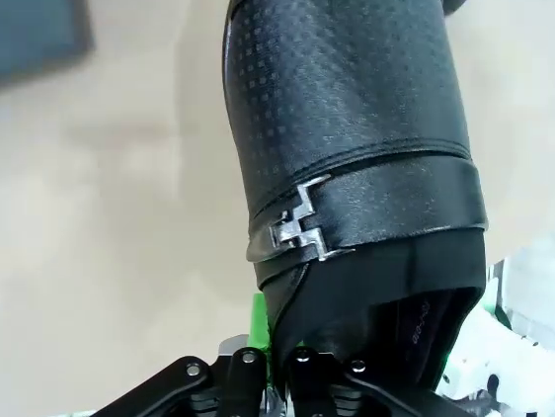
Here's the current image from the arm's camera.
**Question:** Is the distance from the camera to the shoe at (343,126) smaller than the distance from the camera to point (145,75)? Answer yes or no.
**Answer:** Yes.

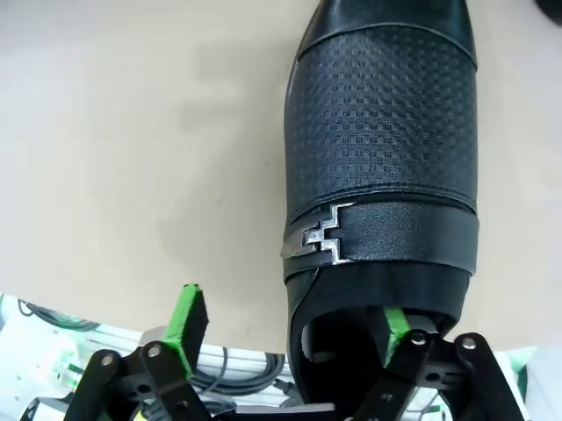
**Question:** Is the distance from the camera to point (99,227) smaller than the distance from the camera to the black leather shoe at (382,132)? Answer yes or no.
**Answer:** No.

